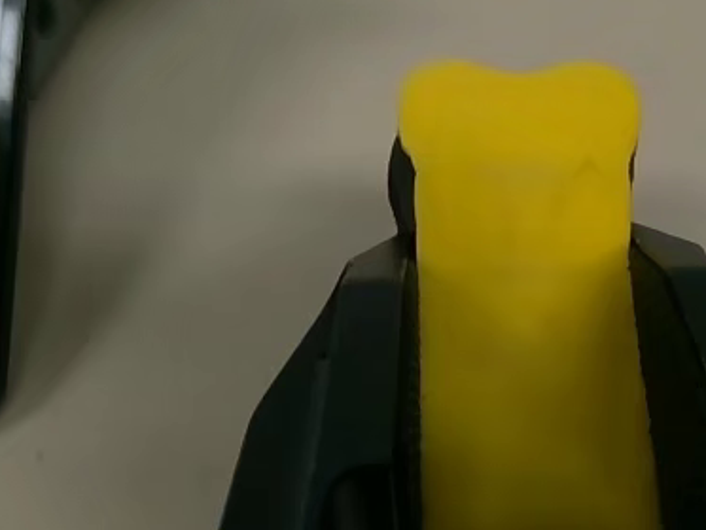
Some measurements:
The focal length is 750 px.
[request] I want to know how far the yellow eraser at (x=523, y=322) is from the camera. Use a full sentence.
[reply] Seen from the camera, the yellow eraser at (x=523, y=322) lies at a depth of 8.2 cm.
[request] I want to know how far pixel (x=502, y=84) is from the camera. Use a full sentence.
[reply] Seen from the camera, pixel (x=502, y=84) lies at a depth of 9.2 cm.
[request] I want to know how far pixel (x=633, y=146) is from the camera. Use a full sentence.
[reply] Seen from the camera, pixel (x=633, y=146) lies at a depth of 8.9 cm.
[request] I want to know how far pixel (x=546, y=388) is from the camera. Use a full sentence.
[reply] Seen from the camera, pixel (x=546, y=388) lies at a depth of 8.0 cm.
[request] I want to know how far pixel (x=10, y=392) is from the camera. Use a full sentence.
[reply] Seen from the camera, pixel (x=10, y=392) lies at a depth of 16.9 cm.
